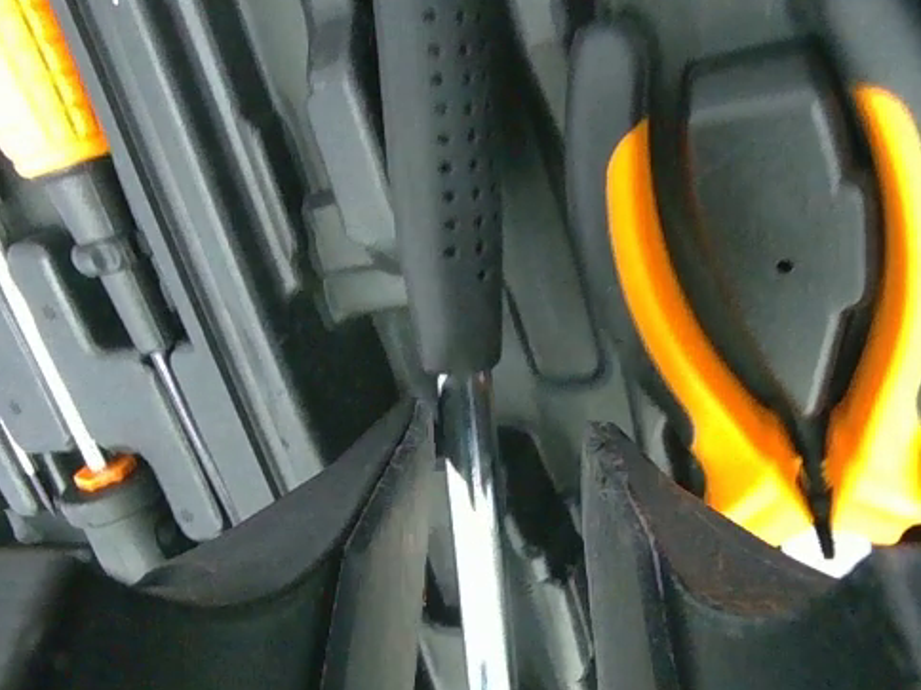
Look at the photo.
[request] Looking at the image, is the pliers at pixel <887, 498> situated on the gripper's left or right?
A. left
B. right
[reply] B
